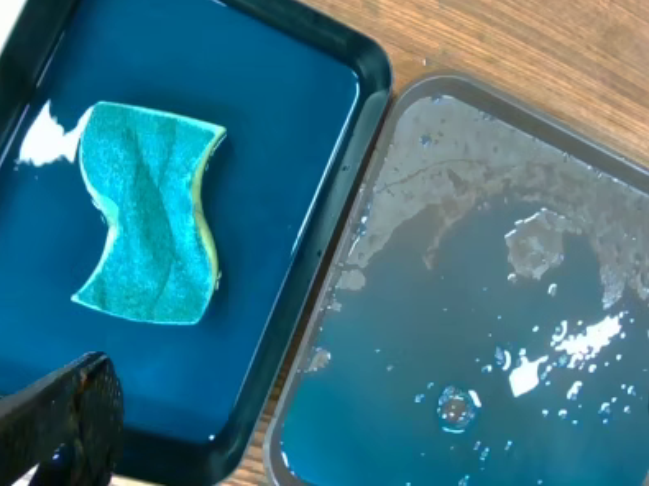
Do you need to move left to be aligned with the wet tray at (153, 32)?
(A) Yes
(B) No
(A) Yes
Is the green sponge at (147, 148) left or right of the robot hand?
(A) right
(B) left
(B) left
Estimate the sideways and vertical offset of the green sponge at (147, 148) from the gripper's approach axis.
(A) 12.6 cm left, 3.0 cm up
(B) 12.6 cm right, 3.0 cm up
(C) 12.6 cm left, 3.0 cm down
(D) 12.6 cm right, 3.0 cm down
(C) 12.6 cm left, 3.0 cm down
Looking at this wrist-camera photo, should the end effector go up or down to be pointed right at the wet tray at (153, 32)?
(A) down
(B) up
(B) up
